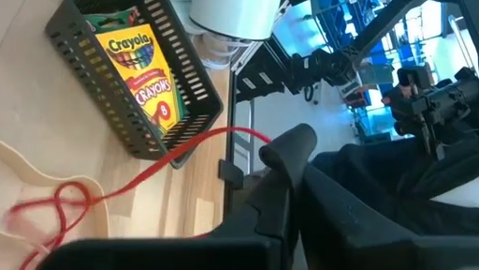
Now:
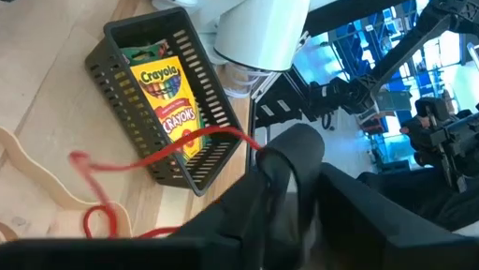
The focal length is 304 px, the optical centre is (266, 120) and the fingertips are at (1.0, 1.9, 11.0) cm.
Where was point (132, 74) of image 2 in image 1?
[98, 42]
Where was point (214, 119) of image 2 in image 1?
[191, 91]
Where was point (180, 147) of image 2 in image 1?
[155, 119]
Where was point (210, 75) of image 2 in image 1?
[186, 45]
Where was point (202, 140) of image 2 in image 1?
[179, 112]
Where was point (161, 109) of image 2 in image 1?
[133, 79]
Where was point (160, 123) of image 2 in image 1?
[132, 94]
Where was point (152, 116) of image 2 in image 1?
[124, 88]
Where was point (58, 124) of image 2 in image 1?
[19, 97]
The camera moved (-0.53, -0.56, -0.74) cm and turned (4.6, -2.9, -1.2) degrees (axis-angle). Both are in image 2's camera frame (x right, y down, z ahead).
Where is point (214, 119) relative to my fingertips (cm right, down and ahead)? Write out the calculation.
Same point in image 1: (191, 91)
Lens distortion: small
With the camera's turn undone = (191, 91) rotated by (-4.6, 2.9, 1.2) degrees = (208, 114)
Parallax in x = 208 - 214 = -6 px, too small to triangulate
Depth by eye ~ 34.7 cm
Right of the camera = (x - centre x) * depth / focal length = (214 - 266) * 34.7 / 304 = -5.9 cm
Down from the camera = (y - centre y) * depth / focal length = (119 - 120) * 34.7 / 304 = -0.1 cm
Offset = (right, down, depth) - fingertips = (-5.9, -0.1, 34.7) - (1.0, 1.9, 11.0) = (-6.9, -2.0, 23.7) cm
Would closing now pinch that exact spot? no
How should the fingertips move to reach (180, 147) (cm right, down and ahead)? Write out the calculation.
Same point in image 1: (155, 119)
Lens distortion: small
With the camera's turn undone = (155, 119) rotated by (-4.6, 2.9, 1.2) degrees = (172, 141)
Parallax in x = 172 - 180 = -8 px, too small to triangulate
Depth by eye ~ 27.9 cm
Right of the camera = (x - centre x) * depth / focal length = (180 - 266) * 27.9 / 304 = -7.9 cm
Down from the camera = (y - centre y) * depth / focal length = (147 - 120) * 27.9 / 304 = 2.5 cm
Offset = (right, down, depth) - fingertips = (-7.9, 2.5, 27.9) - (1.0, 1.9, 11.0) = (-8.9, 0.6, 16.9) cm
Would closing now pinch that exact spot? no
